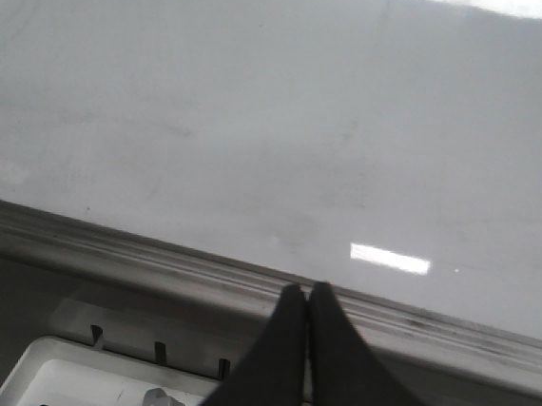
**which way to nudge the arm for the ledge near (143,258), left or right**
Left, that's it.

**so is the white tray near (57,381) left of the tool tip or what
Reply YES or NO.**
YES

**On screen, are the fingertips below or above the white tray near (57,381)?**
The fingertips appear above the white tray near (57,381) in the picture.

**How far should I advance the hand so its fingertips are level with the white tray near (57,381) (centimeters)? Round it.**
The white tray near (57,381) is 13 cm ahead.

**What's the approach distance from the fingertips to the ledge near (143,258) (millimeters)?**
Roughly 61 mm.

